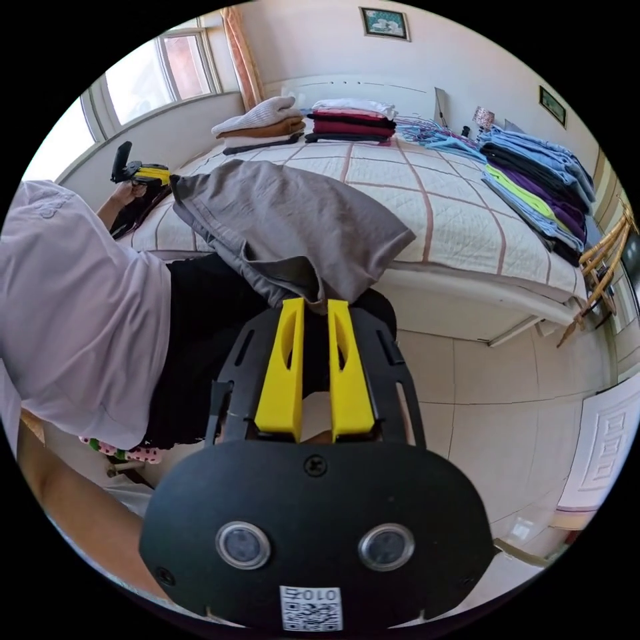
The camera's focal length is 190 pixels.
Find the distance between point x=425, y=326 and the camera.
707 mm

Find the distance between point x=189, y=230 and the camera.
381 mm

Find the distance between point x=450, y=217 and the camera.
279 mm

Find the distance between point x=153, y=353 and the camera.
218 mm

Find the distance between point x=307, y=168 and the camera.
374 mm

